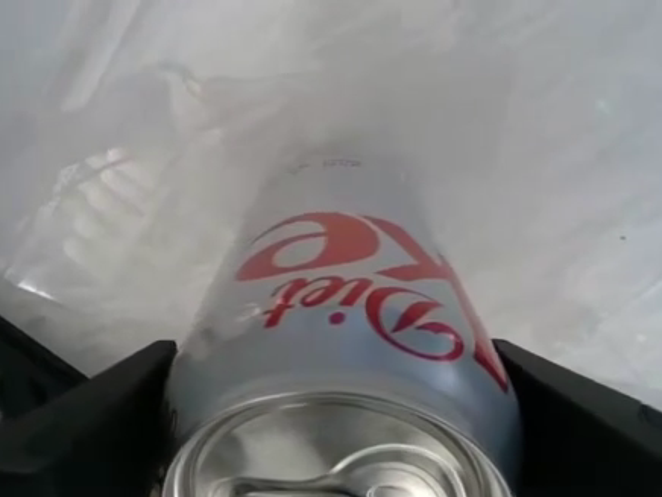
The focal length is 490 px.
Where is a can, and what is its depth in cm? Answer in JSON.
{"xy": [354, 397], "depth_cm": 6.9}
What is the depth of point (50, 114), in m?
0.180
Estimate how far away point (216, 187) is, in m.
0.184
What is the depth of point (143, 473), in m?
0.086
